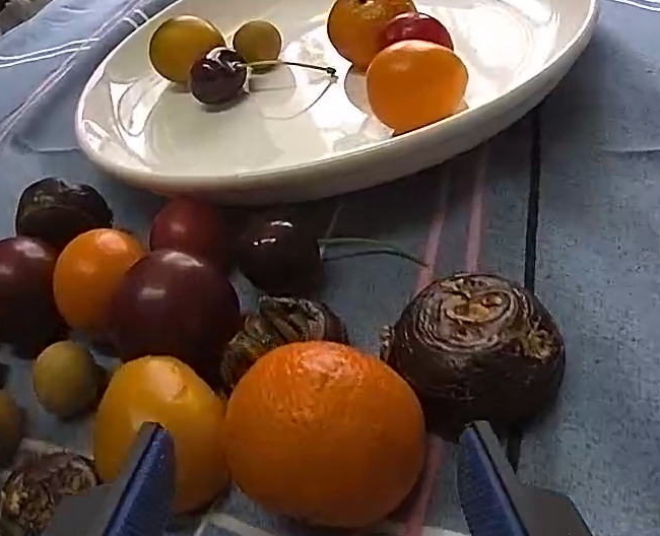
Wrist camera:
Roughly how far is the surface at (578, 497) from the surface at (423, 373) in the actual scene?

Roughly 4.8 cm in a straight line.

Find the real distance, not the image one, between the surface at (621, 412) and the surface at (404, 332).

About 5.9 cm.

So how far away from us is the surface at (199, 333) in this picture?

About 17.1 cm from the camera.

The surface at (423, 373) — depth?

It's about 14.6 cm away.

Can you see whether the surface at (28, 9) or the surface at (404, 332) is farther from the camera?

Probably the surface at (28, 9).

